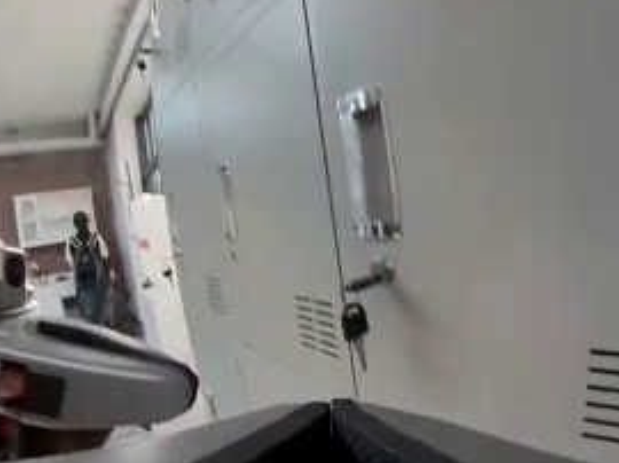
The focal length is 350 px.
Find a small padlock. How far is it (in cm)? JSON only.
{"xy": [351, 324], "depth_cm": 24.2}
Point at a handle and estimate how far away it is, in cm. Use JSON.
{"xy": [365, 163], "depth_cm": 25.9}
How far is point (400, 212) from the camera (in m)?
0.244
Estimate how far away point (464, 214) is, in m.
0.208
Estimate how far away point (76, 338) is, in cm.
16.4
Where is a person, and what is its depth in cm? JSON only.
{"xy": [81, 255], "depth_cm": 330.9}
